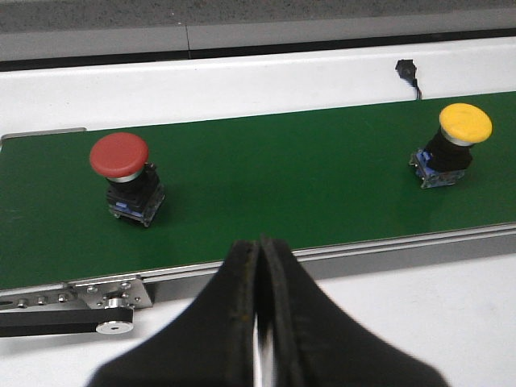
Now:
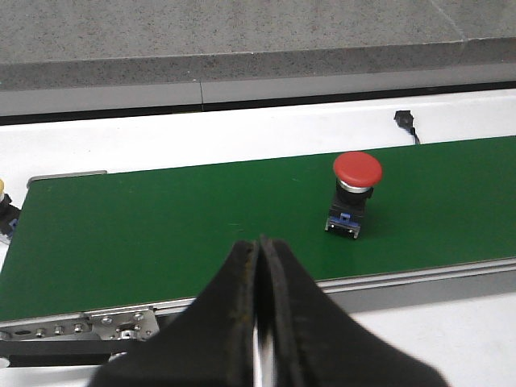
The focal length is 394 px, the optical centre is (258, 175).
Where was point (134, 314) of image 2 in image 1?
[121, 283]
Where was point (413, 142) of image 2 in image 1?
[414, 96]
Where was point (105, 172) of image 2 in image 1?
[84, 129]
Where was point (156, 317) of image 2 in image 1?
[145, 284]
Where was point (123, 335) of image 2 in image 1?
[111, 303]
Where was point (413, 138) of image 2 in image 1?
[414, 91]
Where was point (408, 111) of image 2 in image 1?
[410, 61]
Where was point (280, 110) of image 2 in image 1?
[274, 58]
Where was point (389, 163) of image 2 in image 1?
[390, 120]
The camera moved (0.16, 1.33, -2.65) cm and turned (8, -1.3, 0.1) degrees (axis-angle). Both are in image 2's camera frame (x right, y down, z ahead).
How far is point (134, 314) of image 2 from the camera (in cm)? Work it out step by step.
Match in image 1: (121, 283)
Lens distortion: small
Without the rotation = (121, 283) rotated by (-8, 1.3, -0.1) degrees = (125, 344)
Disparity in y = 344 - 314 = 30 px
Pixels from centre = 344 - 175 = 169 px
Depth = (focal length * move down - pixels from centre * move ahead) / disparity = (394 * 1.33 - 169 * (-2.65)) / 30 = (524.02 - (-447.85)) / 30 = 971.87 / 30 = 32.4 cm
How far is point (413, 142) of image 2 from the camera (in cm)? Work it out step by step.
Match in image 1: (414, 96)
Lens distortion: small
Without the rotation = (414, 96) rotated by (-8, 1.3, -0.1) degrees = (421, 151)
Disparity in y = 151 - 142 = 9 px, too small to triangulate
Depth ≈ 55.2 cm
